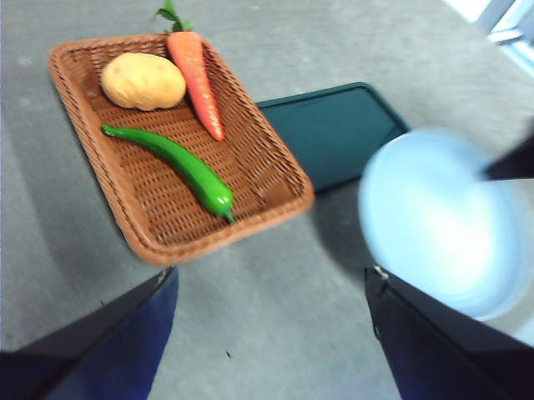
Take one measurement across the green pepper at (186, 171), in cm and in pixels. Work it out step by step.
Real span ≈ 14.3 cm
Endpoints: (127, 127), (231, 205)
Apparent span = √((231 − 127)² + (205 − 127)²) = 130 px
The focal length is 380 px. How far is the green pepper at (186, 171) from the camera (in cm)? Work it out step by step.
Distance from the camera = focal length × real span ÷ apparent span = 380 × 14.3 ÷ 130 = 41.8 cm
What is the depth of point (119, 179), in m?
0.36
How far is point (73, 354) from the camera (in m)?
0.08
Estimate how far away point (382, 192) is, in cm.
41.8
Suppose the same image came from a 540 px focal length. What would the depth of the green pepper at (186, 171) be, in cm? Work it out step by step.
Distance from the camera = focal length × real span ÷ apparent span = 540 × 14.3 ÷ 130 = 59.4 cm
